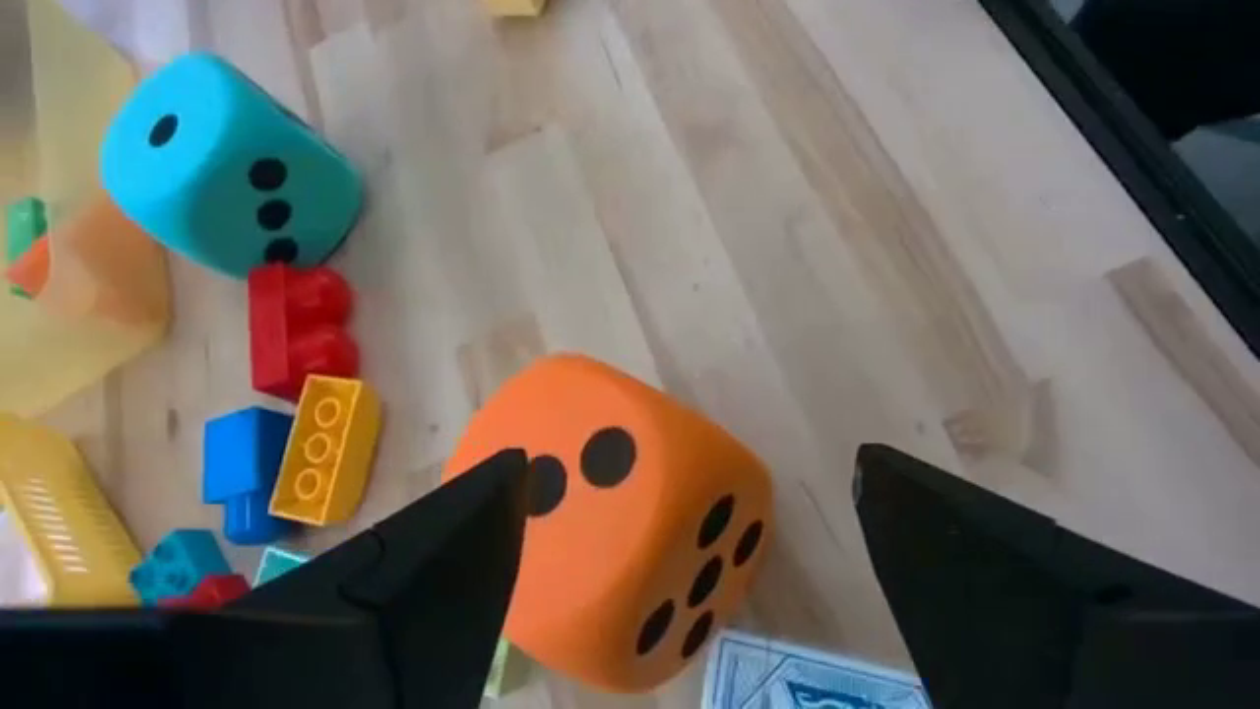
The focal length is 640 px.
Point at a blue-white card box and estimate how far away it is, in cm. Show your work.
Location: (818, 676)
Endpoints: (705, 669), (898, 669)
Size in the image = 898 − 705 = 193 px
Physical size ≈ 6.3 cm
Depth = focal length × physical size ÷ size in the image = 640 × 6.3 ÷ 193 = 20.9 cm
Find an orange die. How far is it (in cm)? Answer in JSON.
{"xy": [613, 522], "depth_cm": 16.5}
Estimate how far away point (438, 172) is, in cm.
33.6
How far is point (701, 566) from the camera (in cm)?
18.6
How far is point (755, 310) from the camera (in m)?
0.266
